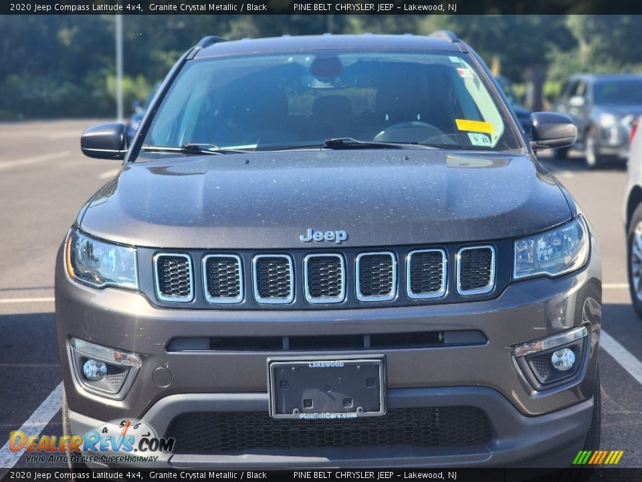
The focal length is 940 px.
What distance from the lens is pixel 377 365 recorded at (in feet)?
9.37

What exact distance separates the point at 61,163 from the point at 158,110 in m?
17.0

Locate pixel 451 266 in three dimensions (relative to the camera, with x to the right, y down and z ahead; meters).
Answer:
(0.41, 0.08, 2.95)

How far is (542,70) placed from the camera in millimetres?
37625

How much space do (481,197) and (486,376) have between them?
0.64 meters

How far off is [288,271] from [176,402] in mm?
531

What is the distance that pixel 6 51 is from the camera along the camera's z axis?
185ft

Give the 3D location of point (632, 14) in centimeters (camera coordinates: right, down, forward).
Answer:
(2371, -1724, 7175)

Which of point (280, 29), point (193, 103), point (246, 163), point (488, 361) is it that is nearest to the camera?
point (488, 361)

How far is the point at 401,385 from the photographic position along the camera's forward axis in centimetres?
288

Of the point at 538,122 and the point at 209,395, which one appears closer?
the point at 209,395

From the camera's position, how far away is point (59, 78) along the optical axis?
58031 mm

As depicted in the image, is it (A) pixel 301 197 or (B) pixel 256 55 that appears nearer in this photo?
(A) pixel 301 197

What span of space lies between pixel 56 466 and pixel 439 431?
5.57ft

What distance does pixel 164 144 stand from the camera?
13.9ft

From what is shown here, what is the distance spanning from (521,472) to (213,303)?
1.14 metres

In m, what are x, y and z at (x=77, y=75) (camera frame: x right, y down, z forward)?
(-15.61, -10.59, 60.50)

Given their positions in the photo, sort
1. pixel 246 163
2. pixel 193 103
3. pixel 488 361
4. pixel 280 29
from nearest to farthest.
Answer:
1. pixel 488 361
2. pixel 246 163
3. pixel 193 103
4. pixel 280 29

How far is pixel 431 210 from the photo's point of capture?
3072mm

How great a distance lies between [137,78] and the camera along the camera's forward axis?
62031 millimetres

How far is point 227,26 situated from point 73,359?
74439mm

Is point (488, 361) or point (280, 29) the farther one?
point (280, 29)

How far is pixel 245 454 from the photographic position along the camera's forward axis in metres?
2.95
